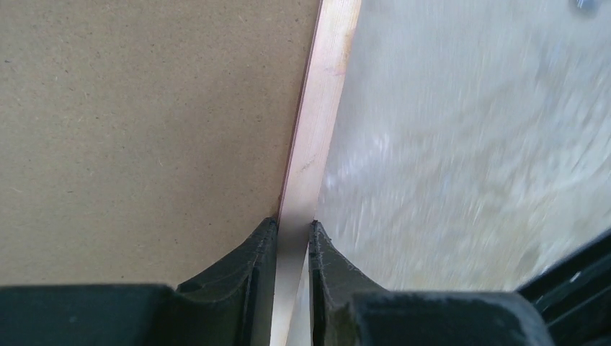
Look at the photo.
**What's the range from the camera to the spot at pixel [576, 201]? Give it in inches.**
7.2 inches

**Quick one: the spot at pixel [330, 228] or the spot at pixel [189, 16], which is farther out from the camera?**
the spot at pixel [330, 228]

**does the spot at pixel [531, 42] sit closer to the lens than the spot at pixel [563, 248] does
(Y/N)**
Y

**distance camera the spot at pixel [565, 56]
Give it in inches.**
6.2 inches

